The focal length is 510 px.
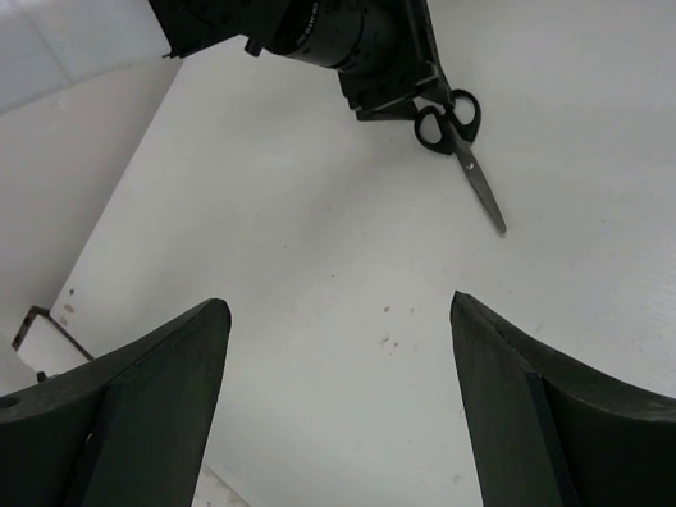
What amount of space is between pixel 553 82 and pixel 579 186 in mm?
103

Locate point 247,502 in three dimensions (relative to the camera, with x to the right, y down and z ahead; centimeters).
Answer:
(-8.0, 22.0, 45.3)

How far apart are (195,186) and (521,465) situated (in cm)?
62.4

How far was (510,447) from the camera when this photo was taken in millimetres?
92

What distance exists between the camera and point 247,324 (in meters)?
0.53

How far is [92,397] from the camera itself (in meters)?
0.08

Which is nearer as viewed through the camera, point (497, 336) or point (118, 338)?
point (497, 336)

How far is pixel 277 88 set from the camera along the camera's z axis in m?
0.63

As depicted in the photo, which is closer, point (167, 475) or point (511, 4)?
point (167, 475)

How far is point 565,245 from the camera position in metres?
0.37

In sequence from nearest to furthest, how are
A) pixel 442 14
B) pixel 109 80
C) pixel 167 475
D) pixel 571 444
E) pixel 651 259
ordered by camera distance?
pixel 571 444
pixel 167 475
pixel 651 259
pixel 442 14
pixel 109 80

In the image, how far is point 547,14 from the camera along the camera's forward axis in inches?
17.55

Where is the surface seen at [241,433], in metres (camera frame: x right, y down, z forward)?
(-0.091, 0.169, 0.483)

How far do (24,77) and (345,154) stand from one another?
0.32 m

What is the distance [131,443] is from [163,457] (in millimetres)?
16

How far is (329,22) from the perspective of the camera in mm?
313

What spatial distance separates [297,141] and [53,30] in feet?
1.12

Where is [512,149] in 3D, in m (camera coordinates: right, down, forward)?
(0.148, -0.089, 0.421)

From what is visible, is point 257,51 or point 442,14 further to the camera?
point 442,14

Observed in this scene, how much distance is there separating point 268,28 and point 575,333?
283mm

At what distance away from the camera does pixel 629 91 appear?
38.0 centimetres

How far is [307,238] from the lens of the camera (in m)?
0.52

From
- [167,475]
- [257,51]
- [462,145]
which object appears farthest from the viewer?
[462,145]
